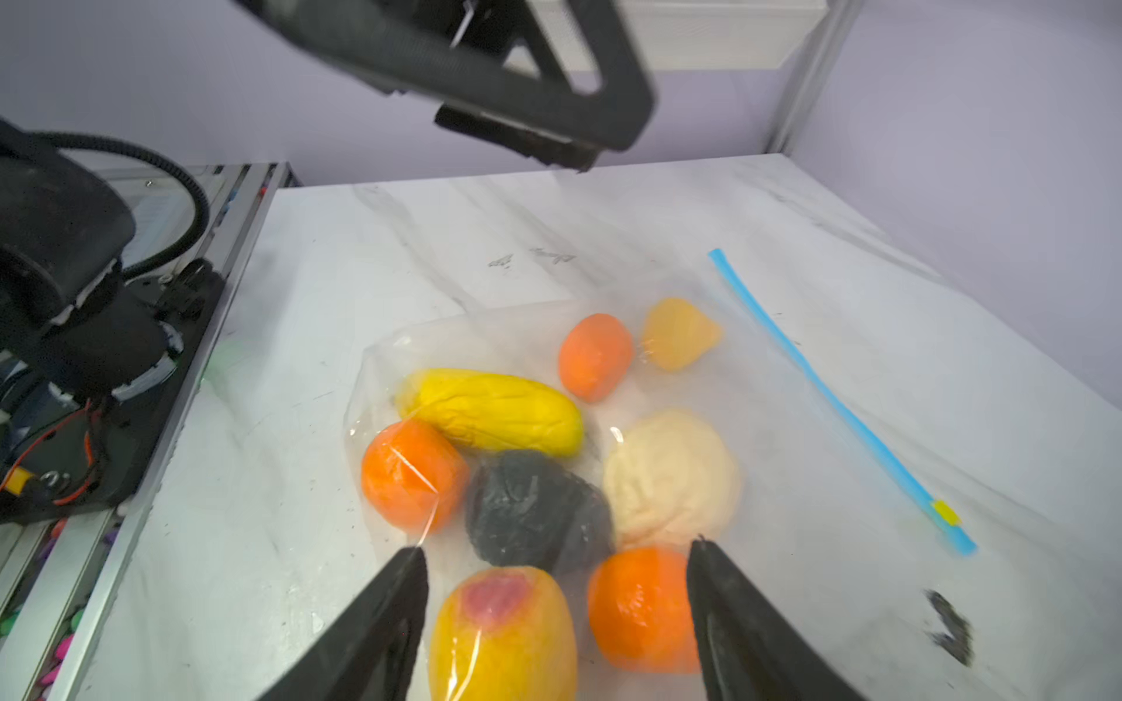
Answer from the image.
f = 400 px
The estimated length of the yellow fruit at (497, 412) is 119 mm.
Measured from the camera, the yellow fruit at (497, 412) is 240 mm away.
